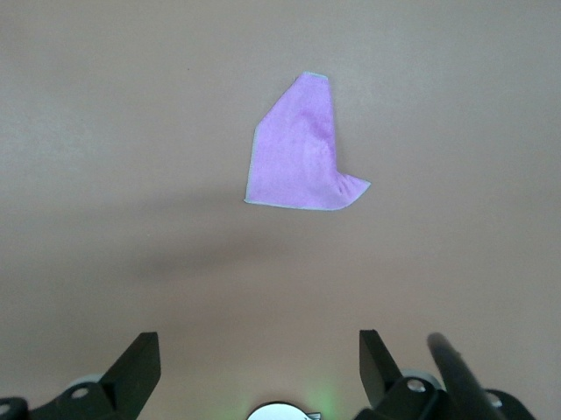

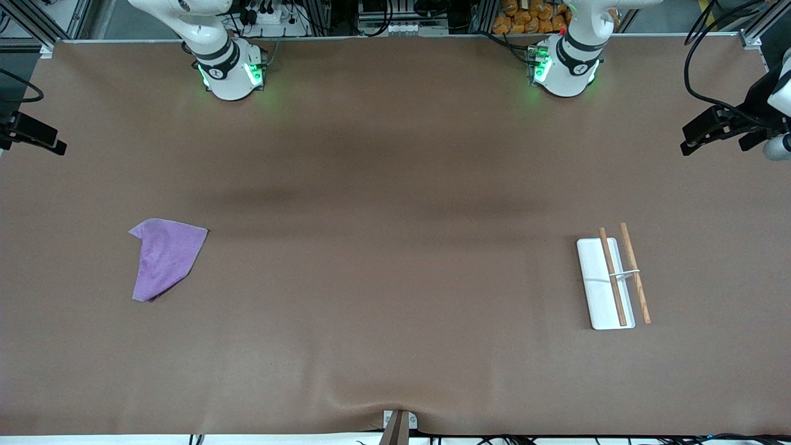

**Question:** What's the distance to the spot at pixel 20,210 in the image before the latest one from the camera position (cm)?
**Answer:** About 62.2 cm.

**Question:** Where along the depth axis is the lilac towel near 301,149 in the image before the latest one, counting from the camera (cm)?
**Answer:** I'd say 59.2 cm.

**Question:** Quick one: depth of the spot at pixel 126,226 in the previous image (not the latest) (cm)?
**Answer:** The depth is 62.9 cm.

